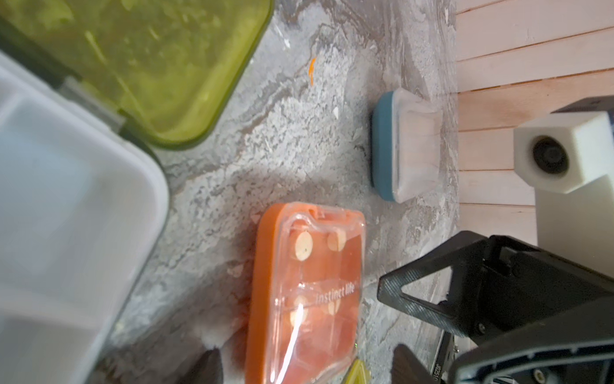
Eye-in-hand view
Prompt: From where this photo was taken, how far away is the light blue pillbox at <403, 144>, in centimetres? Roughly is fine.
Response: 19 cm from the camera.

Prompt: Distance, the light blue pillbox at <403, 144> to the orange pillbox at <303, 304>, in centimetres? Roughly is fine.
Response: ~12 cm

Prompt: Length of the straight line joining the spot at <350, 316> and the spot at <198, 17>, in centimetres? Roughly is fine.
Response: Best guess: 12 cm.

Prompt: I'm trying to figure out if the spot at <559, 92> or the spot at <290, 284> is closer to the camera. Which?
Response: Going with the spot at <290, 284>.

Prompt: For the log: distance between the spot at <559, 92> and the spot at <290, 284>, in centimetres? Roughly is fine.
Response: Around 56 cm, point to point.

